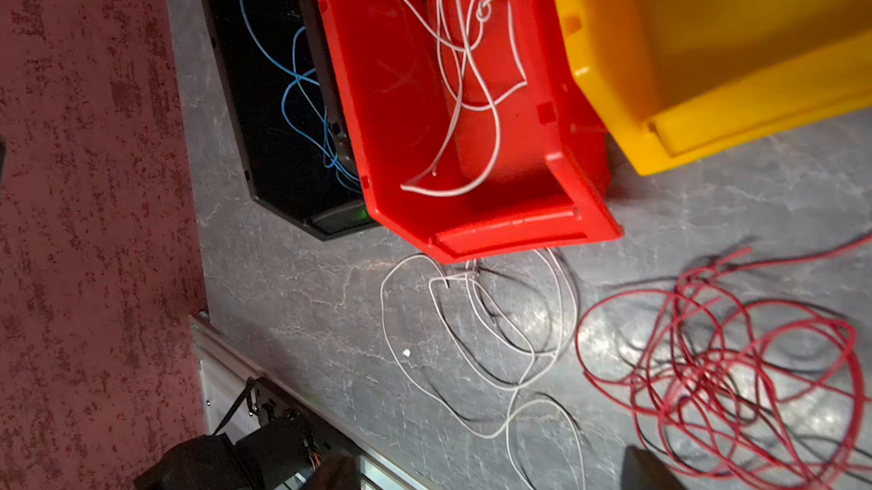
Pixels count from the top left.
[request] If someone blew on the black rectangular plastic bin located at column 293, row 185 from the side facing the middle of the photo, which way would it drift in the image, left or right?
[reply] left
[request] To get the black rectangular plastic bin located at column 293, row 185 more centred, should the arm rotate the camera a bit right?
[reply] no
